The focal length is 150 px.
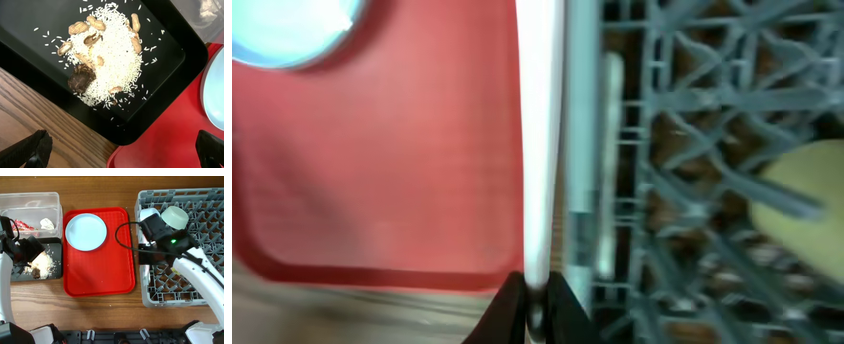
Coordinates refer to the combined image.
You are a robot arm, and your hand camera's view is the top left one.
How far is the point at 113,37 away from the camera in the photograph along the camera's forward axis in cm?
21.2

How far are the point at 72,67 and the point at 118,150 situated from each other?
0.504 feet

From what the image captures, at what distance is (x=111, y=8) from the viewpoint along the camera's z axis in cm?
20.5

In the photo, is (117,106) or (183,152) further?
(183,152)

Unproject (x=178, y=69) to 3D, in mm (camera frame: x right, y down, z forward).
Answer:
(107, -24, 235)

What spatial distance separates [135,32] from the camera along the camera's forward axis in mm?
213

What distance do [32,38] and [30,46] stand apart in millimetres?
11

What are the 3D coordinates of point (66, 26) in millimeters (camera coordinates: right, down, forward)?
(-60, -77, 205)

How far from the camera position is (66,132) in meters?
0.252

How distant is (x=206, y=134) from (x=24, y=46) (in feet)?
0.740

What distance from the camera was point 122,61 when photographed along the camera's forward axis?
22.2cm

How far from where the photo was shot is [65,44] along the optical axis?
211mm

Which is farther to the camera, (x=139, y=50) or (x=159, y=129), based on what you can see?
(x=159, y=129)

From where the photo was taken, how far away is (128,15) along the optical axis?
0.685 feet

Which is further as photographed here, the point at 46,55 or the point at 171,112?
the point at 171,112

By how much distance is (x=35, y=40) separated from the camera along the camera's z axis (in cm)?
20.8

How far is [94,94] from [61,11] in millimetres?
121
